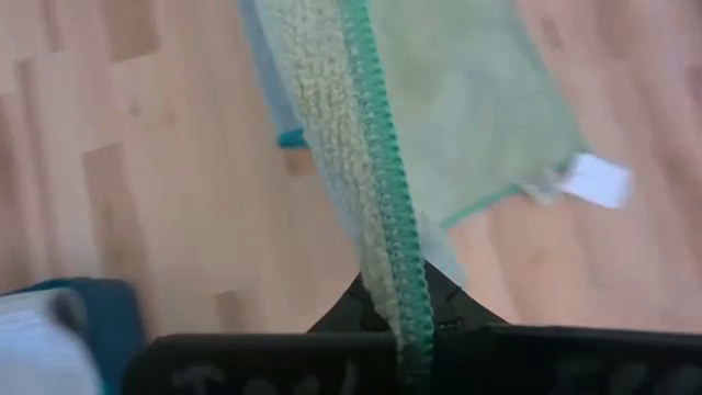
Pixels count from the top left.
width of the white tag at (596, 181) in scene (cm) = 5.1
